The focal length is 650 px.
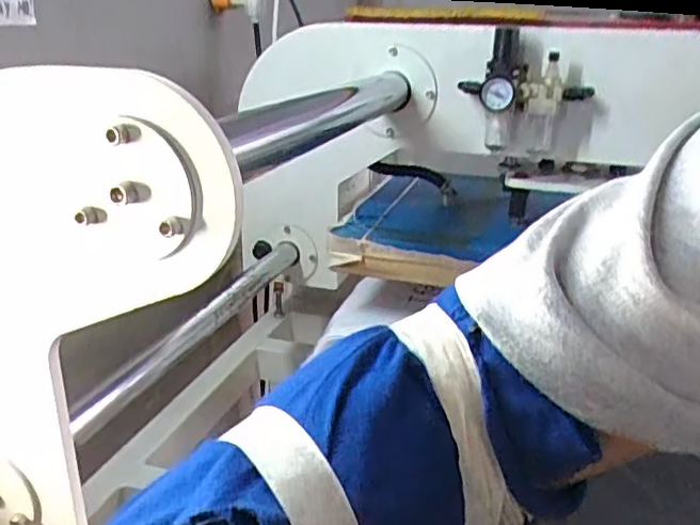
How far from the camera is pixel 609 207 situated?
0.726 ft

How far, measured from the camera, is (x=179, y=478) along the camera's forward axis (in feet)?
0.637

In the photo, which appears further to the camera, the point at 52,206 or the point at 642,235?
the point at 52,206

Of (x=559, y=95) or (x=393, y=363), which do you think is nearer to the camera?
(x=393, y=363)

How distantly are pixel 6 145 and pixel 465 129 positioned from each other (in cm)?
60.9

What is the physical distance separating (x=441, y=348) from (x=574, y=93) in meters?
0.672

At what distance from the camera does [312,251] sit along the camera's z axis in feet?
3.327

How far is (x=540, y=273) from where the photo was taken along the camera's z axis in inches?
8.20

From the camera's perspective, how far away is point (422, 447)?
7.41 inches

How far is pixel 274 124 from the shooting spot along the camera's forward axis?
19.74 inches

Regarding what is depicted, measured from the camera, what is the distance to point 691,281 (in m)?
0.196

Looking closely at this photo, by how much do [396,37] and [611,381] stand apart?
69.3 centimetres

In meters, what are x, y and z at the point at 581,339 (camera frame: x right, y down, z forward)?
(0.070, 0.023, 0.196)

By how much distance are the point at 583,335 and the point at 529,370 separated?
0.063 feet

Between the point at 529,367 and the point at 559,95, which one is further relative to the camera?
the point at 559,95

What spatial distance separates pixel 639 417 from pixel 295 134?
39.2 cm

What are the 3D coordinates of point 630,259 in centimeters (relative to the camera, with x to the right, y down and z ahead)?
(8.6, -0.1, 19.8)

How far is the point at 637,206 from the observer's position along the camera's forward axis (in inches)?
8.29

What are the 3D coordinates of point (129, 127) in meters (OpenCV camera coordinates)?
(-0.116, -0.071, 0.341)

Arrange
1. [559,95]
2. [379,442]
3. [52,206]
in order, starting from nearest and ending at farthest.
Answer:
[379,442], [52,206], [559,95]

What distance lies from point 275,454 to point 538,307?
91 mm

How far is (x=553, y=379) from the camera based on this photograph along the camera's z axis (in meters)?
0.197

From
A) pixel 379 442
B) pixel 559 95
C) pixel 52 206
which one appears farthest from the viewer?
pixel 559 95
